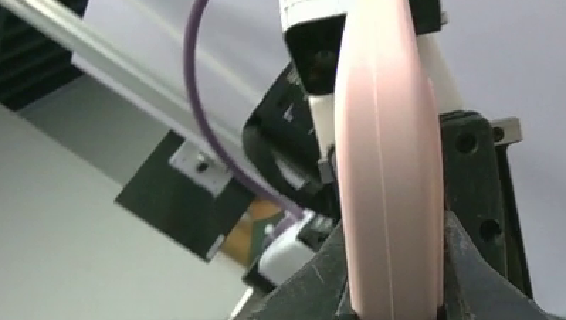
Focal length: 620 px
Depth check: which is nearer the camera, the point at column 236, row 84 or the point at column 70, row 240?
point at column 236, row 84

distance camera the point at column 352, row 94
I need it in inches.
3.3

The point at column 87, row 307 from the point at column 224, row 60, distance, in inches?
88.0

How far do you reckon the point at column 325, row 290 is from the point at column 70, row 240, in inches?
125.5

